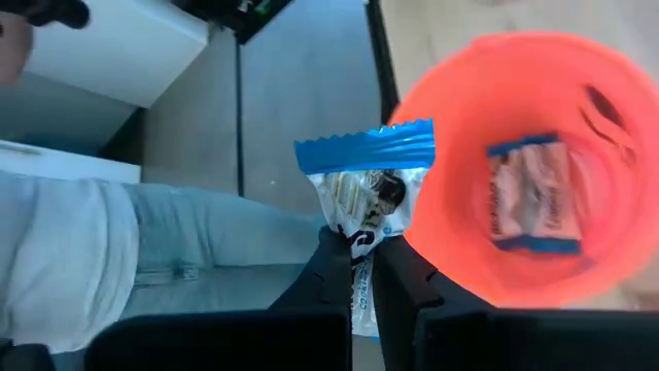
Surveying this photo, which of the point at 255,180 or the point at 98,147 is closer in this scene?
the point at 255,180

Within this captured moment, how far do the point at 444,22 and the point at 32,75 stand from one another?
10.807ft

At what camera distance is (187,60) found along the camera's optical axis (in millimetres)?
2679

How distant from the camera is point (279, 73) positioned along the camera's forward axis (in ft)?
6.06

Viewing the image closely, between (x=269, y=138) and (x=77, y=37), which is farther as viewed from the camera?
(x=77, y=37)

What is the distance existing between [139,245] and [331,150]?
0.55m

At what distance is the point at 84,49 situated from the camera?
7.875 ft

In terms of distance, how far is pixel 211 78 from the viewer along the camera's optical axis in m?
2.39

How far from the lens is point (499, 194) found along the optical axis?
0.803 feet

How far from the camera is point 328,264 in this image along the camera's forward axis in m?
0.08

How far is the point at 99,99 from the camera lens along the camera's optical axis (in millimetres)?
2865

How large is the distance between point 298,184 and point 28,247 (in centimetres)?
117.6

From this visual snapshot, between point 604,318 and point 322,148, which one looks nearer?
point 604,318

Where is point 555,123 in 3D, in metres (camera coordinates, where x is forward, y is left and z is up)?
(0.224, -0.149, 0.043)

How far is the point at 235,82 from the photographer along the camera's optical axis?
215.6 centimetres

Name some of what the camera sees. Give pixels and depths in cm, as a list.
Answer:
- orange basket (618, 196): 20.3 cm
- blue-silver candy (362, 184): 9.5 cm

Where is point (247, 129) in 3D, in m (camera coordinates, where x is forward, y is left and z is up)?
(1.965, 0.511, 0.336)

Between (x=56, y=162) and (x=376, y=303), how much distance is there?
10.798ft
